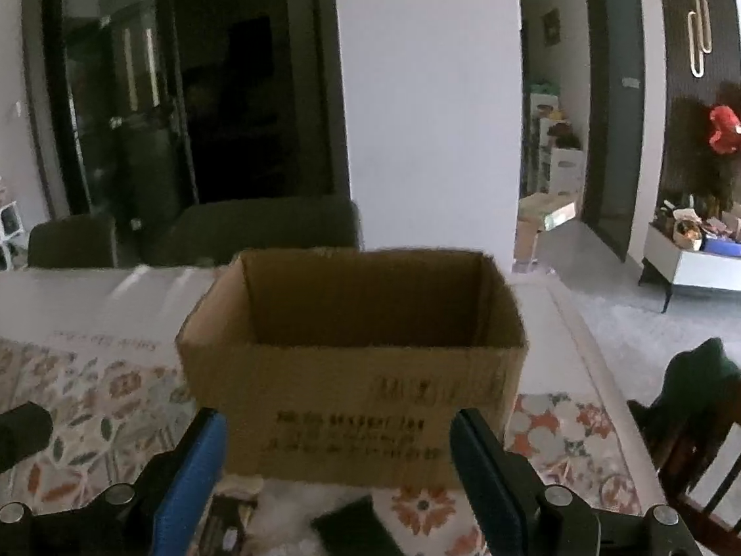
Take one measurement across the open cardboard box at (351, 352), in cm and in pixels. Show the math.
Physical size ≈ 20.7 cm
Opposite edges: (351, 248), (351, 486)
Apparent size = 486 − 248 = 238 px
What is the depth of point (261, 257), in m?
0.38
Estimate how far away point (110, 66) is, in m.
1.38
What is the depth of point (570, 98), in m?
2.90
